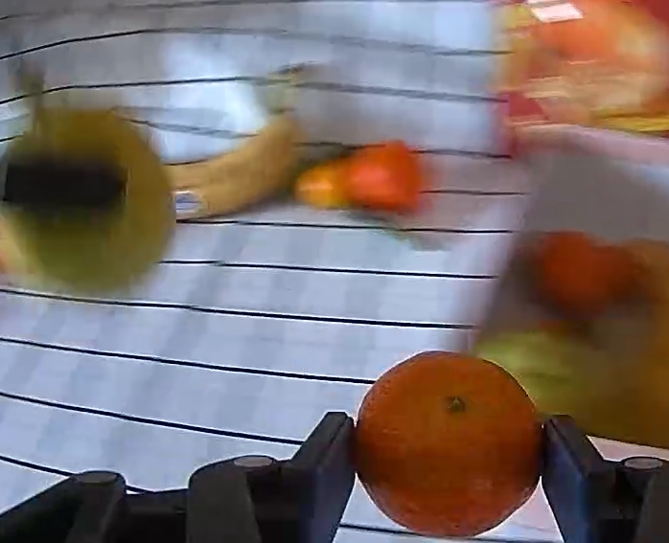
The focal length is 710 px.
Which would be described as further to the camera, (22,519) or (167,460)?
(167,460)

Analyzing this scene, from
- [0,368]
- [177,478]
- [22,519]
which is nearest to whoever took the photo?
[22,519]

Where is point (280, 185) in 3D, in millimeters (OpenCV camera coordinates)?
(-34, -53, 442)

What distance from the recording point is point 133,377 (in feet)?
1.20

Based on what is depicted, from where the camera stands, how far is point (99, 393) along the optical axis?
361 millimetres

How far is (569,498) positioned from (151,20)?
468 millimetres

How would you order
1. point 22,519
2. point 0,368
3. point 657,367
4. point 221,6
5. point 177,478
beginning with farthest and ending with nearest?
point 221,6 → point 0,368 → point 177,478 → point 657,367 → point 22,519

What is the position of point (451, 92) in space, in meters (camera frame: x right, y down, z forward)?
(0.075, -0.117, 0.453)

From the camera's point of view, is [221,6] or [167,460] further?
[221,6]

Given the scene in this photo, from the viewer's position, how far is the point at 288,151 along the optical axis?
1.427ft

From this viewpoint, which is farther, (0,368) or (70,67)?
(70,67)

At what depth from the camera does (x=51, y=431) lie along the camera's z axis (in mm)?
347

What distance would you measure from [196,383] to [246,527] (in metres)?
0.29

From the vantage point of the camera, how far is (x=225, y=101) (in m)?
0.46

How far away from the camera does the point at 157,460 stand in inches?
12.78

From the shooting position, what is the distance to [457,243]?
40.4 cm

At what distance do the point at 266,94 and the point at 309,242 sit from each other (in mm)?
105

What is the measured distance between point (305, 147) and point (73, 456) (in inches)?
9.44

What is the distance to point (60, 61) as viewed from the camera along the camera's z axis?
1.658 feet

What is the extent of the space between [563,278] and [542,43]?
5.50 inches

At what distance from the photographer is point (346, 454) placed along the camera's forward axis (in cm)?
11.5

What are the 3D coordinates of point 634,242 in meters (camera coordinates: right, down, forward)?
(0.155, -0.015, 0.349)

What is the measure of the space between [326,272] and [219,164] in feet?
0.33
